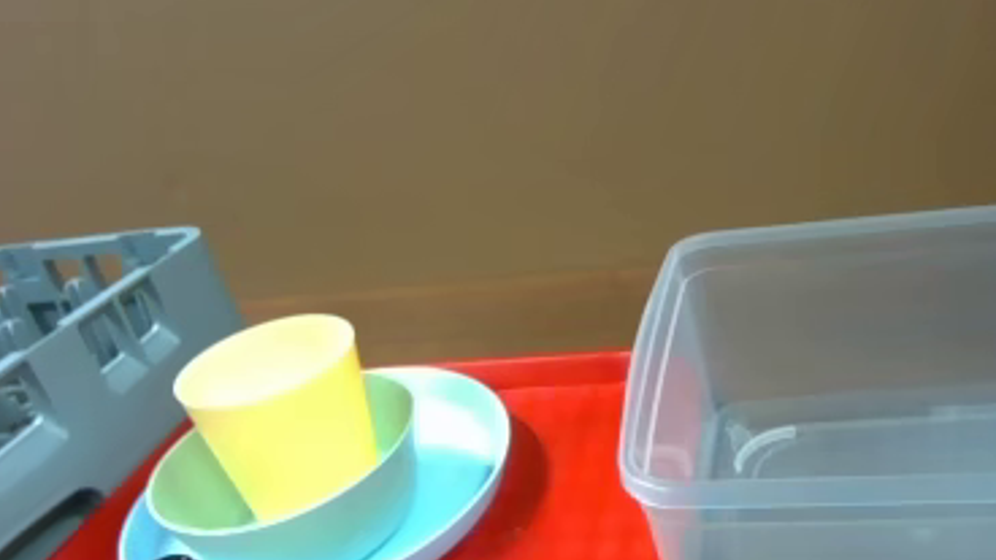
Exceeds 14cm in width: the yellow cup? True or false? false
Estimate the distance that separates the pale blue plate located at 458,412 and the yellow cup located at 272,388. 11.5cm
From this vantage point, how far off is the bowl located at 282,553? 34.7cm
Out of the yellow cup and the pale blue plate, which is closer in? the yellow cup
